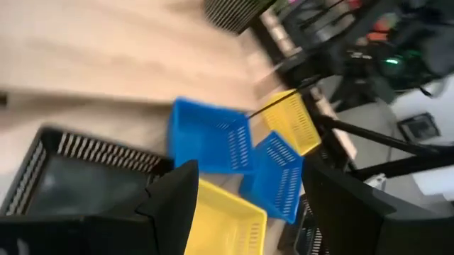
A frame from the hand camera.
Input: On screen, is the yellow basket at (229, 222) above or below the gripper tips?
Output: below
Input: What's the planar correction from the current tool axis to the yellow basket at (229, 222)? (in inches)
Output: left: 0.4 in; down: 9.2 in
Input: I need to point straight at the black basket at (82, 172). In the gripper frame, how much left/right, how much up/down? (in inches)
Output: left: 7.8 in; down: 3.7 in
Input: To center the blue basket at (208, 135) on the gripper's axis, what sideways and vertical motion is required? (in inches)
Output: left: 2.0 in; down: 4.1 in
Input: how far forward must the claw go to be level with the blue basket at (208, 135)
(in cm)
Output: 31.3 cm
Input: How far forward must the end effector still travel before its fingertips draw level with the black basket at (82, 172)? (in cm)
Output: 15.6 cm
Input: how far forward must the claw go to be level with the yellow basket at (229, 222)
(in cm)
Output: 22.6 cm
